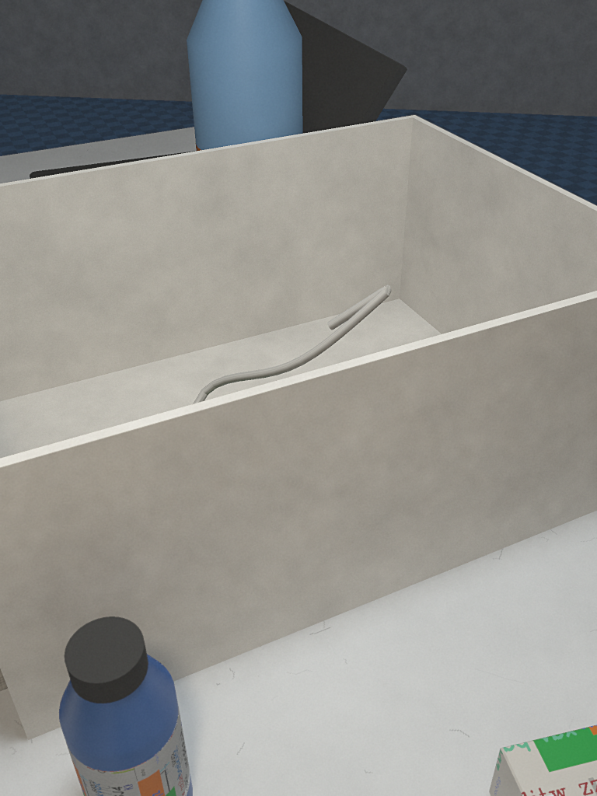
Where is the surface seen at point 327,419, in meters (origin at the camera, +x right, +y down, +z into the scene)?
(0.013, 0.010, 0.362)

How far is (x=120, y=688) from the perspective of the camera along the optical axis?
294 mm

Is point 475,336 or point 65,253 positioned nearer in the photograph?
point 475,336

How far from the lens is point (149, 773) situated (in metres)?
0.32

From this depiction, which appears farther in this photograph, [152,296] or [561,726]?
[152,296]

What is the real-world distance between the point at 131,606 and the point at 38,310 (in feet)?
0.97

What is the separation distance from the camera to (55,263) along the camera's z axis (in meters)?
0.57

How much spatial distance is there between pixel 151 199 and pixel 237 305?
0.398 feet

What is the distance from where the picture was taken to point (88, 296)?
0.60m

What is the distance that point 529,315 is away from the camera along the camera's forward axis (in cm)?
38.6

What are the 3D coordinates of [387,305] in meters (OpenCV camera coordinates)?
(0.082, -0.086, 0.730)

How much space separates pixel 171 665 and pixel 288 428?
149 mm

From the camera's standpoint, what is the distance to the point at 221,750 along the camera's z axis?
38.7cm

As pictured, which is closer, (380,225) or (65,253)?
(65,253)

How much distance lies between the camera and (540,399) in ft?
1.39

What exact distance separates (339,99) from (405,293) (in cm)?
22.4

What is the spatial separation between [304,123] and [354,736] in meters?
0.64

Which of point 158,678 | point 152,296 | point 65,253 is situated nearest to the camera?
point 158,678

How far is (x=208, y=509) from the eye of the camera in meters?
0.36

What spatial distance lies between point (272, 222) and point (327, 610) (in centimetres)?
32.6

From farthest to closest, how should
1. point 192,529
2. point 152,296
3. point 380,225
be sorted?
point 380,225
point 152,296
point 192,529

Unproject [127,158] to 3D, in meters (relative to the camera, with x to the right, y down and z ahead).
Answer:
(-0.230, -0.322, 1.062)

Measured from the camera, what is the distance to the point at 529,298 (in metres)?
0.57
